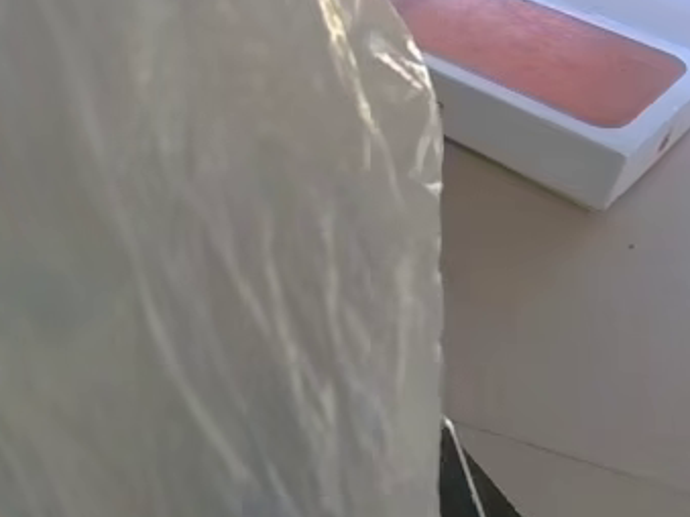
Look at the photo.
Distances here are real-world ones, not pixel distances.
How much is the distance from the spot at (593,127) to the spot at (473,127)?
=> 4.6 cm
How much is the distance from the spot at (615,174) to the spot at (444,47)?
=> 9.0 cm
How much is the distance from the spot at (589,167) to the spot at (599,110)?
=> 2.6 cm
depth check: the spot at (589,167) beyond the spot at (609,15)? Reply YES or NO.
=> NO
